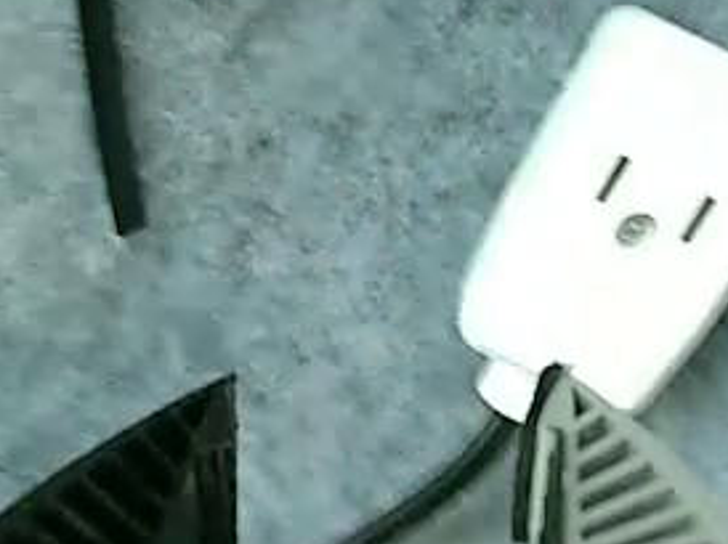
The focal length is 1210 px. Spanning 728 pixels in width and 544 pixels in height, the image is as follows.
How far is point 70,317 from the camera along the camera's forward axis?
0.598 feet

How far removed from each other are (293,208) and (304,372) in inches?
1.03

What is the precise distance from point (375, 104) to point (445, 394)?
46 mm

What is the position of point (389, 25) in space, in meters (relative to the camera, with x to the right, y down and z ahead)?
(0.004, -0.034, 0.167)

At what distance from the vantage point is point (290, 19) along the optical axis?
166mm

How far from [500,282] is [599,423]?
0.175 ft

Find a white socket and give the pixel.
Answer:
[652,210]

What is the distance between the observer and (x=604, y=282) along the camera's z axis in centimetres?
17.1

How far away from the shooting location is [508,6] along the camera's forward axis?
16.7 centimetres

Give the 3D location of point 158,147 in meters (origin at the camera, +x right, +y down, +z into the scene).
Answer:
(-0.030, -0.018, 0.173)

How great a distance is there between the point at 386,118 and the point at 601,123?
3.0cm

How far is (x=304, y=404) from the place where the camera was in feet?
0.613

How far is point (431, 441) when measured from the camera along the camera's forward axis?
0.189m

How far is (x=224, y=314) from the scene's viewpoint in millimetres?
182

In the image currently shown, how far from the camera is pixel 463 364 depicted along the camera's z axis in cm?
18.4
